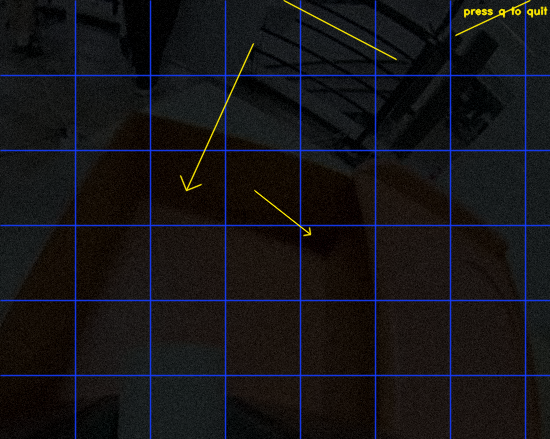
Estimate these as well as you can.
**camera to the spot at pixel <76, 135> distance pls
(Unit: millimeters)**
1039

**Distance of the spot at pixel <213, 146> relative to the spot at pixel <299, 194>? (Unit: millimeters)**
57

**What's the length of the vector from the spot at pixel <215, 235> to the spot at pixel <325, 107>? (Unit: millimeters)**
2515

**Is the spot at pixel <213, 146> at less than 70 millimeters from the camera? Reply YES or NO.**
NO

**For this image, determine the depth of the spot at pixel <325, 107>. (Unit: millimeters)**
2419

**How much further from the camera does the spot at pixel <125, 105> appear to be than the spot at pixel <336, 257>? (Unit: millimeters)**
1216

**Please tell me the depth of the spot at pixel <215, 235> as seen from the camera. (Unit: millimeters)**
161

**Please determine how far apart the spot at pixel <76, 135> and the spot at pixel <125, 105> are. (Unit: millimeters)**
448

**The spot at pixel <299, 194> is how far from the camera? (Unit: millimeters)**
163

